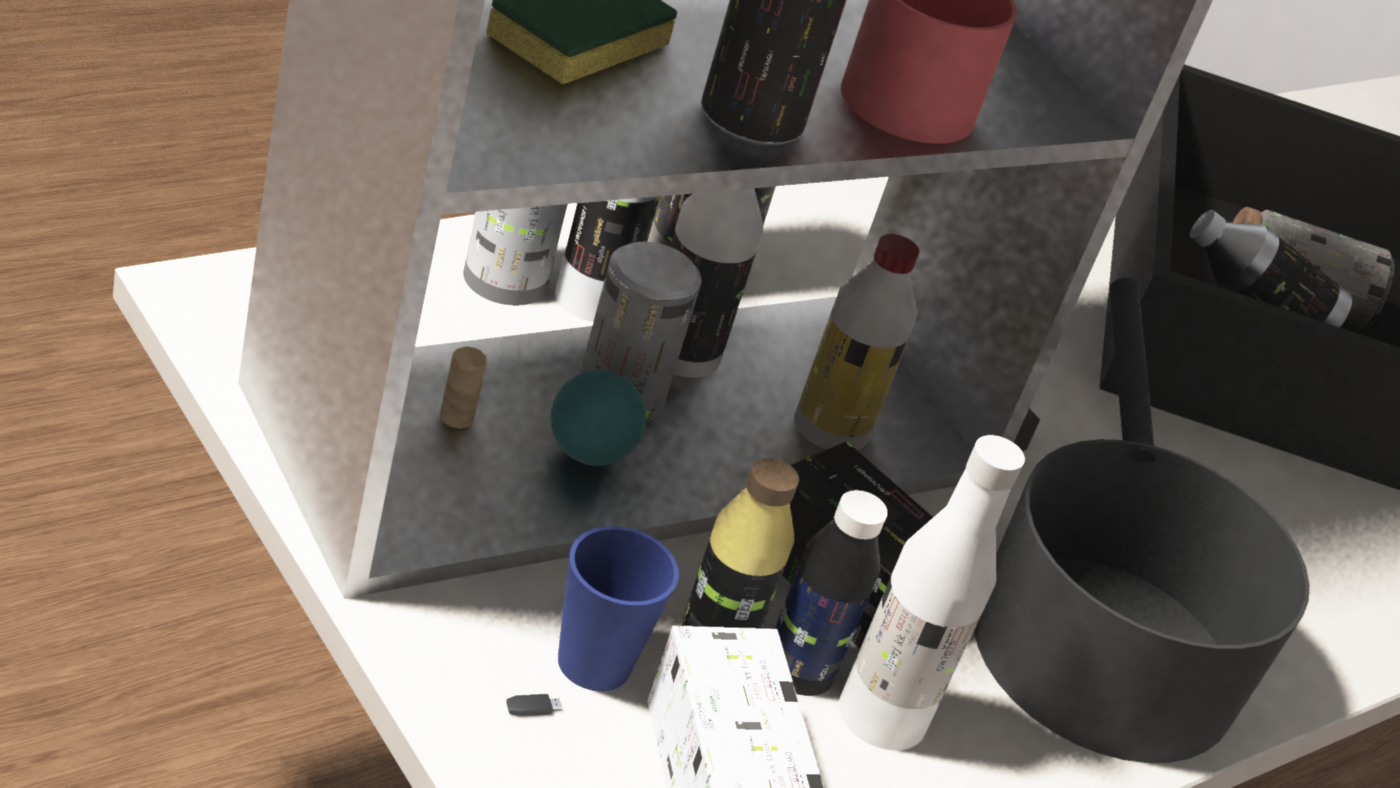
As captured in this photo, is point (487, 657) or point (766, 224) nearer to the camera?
point (487, 657)

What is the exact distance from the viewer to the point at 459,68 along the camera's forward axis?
3.402 ft

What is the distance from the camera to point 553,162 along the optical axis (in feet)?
3.737

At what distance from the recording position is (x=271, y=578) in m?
2.168

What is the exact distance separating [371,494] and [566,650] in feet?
0.514

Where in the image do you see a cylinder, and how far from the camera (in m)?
(463, 387), 1.378 m

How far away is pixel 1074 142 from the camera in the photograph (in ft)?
4.310

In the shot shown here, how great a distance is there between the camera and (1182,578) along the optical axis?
4.780 feet

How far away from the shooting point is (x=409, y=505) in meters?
1.329

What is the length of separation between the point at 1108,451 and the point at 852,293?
21.2 cm

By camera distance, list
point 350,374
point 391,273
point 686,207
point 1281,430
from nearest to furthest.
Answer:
point 391,273, point 350,374, point 686,207, point 1281,430

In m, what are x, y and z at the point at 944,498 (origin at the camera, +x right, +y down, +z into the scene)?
(0.183, 0.078, 1.499)

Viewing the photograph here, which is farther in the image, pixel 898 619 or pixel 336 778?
pixel 336 778

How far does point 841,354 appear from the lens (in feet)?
4.721

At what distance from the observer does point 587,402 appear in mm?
1365

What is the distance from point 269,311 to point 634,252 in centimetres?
25.6

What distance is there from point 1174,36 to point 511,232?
510mm

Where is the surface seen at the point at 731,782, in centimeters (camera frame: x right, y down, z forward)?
(1.8, 22.1, 113.6)

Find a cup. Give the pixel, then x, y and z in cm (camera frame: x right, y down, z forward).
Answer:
[602, 621], at (-5.9, 13.8, 121.3)
